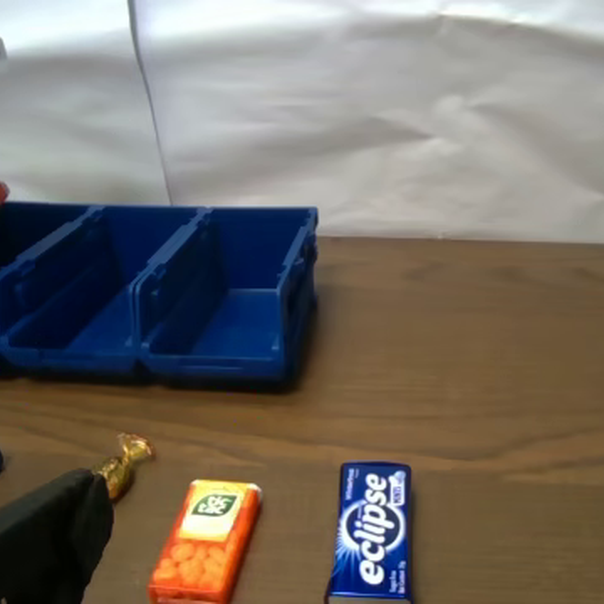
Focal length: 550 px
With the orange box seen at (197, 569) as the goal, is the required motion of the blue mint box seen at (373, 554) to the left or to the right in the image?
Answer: left
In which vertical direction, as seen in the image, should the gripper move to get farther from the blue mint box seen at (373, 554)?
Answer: up
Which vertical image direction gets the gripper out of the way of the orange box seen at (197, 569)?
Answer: up
